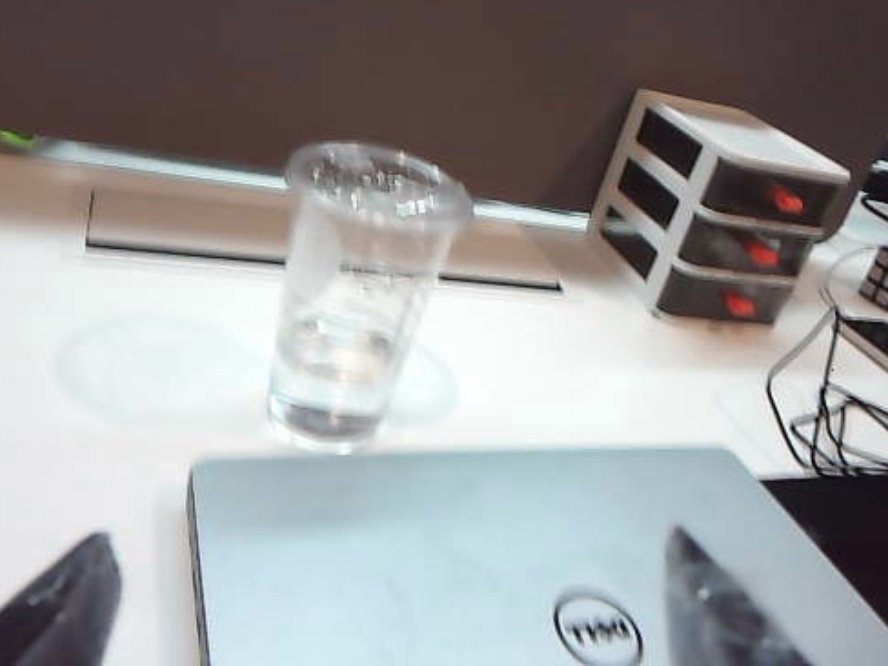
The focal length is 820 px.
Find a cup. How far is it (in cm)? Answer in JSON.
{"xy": [359, 293], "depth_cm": 39.7}
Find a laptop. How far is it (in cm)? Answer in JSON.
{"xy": [508, 559], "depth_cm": 37.7}
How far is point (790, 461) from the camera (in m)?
0.565
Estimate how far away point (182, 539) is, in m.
0.363
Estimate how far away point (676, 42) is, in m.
0.761
